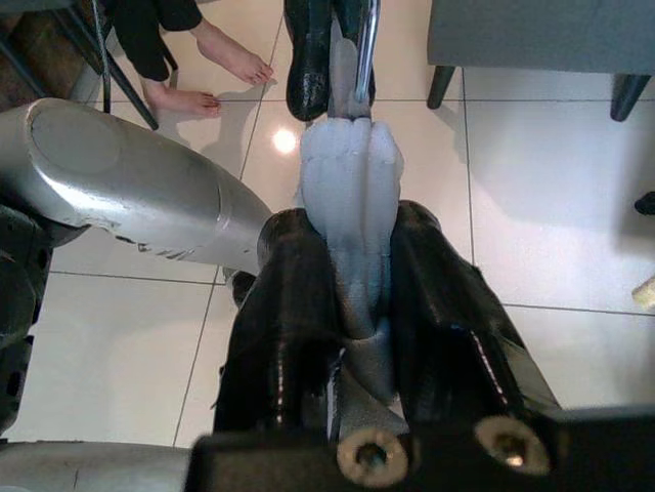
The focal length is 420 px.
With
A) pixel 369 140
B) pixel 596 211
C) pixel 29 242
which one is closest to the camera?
pixel 369 140

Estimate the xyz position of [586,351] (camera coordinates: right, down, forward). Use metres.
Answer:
(0.500, 0.214, 0.800)

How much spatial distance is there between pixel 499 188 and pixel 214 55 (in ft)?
2.567

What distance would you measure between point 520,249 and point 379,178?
897 mm

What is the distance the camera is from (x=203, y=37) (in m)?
1.008

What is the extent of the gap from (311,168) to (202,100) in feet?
3.755

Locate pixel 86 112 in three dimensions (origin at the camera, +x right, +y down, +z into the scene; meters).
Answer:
(-0.167, -0.088, 0.278)

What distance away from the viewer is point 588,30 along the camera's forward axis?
75.5 cm

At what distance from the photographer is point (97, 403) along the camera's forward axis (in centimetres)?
85.4

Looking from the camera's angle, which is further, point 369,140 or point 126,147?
point 126,147

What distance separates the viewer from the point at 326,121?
80 millimetres

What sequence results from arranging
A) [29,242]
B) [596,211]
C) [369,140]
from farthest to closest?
1. [596,211]
2. [29,242]
3. [369,140]

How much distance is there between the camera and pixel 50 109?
0.861 ft

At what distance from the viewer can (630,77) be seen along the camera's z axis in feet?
2.867

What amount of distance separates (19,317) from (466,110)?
1.040 m

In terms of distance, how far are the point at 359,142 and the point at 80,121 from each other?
26.8 centimetres

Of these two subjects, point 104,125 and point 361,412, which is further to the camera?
point 104,125

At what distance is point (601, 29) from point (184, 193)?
0.824 meters

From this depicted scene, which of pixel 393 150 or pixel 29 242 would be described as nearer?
pixel 393 150

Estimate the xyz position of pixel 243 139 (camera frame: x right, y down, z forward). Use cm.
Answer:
(-23.3, -27.0, 109.5)

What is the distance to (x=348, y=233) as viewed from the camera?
0.076m

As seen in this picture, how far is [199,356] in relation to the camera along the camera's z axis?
869mm

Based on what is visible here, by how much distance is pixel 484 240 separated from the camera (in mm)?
896
